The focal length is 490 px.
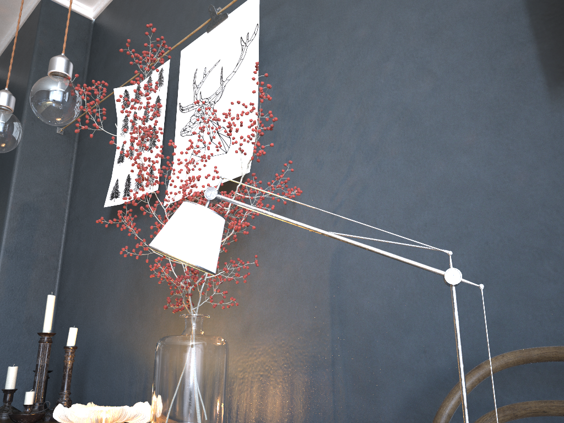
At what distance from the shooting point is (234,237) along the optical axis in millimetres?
1185

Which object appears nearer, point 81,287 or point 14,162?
point 81,287

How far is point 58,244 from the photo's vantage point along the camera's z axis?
8.54 feet

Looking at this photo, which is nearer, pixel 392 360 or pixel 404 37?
pixel 392 360

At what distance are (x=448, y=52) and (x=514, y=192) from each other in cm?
39

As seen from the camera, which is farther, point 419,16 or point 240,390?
point 240,390

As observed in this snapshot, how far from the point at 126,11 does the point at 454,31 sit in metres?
2.10

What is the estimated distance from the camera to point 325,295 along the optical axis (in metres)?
1.26

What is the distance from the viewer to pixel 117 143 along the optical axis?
7.06 feet

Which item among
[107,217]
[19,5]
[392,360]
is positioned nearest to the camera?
[392,360]

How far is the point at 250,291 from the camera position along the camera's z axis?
147 centimetres

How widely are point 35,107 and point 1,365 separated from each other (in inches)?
67.1

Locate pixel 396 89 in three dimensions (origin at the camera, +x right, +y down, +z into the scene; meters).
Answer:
(0.29, -0.33, 1.23)

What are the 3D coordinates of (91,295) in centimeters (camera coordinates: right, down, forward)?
(-88, 35, 225)

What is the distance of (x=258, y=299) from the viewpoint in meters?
1.43

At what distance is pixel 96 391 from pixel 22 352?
0.61 metres

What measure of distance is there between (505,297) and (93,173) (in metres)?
2.16

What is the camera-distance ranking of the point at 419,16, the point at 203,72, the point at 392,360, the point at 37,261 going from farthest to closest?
the point at 37,261 → the point at 203,72 → the point at 419,16 → the point at 392,360

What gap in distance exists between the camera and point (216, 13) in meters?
1.73

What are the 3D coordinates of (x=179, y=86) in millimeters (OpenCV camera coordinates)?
(-390, -503, 1855)

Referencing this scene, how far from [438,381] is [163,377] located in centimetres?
61

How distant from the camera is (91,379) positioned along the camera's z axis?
2080 mm

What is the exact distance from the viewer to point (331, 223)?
129 centimetres
